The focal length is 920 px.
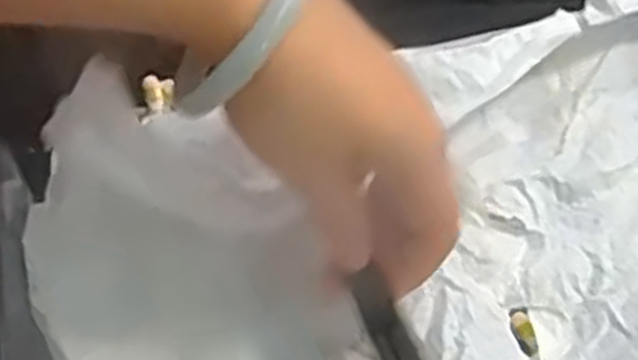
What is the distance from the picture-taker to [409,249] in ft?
1.026

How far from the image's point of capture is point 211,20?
26.9 cm

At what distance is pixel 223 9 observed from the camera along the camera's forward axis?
0.266 metres

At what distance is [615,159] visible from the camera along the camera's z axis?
0.391 m

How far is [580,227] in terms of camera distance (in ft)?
1.227

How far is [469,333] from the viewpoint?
34.0cm

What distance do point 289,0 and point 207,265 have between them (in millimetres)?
135

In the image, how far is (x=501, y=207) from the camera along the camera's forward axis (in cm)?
38.1

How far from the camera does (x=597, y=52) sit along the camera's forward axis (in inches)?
17.23

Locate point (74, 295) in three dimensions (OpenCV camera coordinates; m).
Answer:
(-0.088, 0.042, 0.326)

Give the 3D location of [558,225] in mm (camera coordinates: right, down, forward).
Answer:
(98, 19, 374)

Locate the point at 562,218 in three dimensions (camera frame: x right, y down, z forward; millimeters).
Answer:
(100, 16, 376)

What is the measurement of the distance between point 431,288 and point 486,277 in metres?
0.026

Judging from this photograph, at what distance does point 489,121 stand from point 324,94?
15.5cm

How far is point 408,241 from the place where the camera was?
31.0 cm
